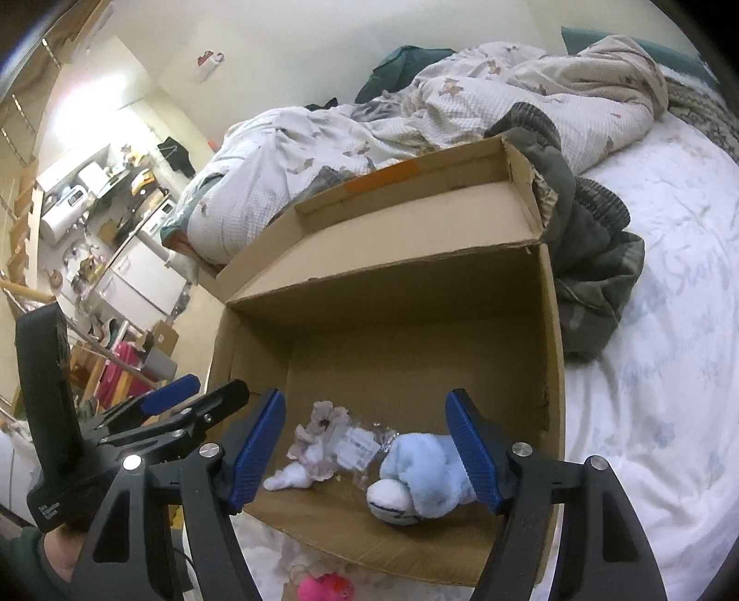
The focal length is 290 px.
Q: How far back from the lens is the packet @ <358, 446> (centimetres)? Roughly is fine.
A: 24
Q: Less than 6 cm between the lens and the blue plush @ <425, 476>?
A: No
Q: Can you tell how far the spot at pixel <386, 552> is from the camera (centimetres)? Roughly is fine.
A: 13
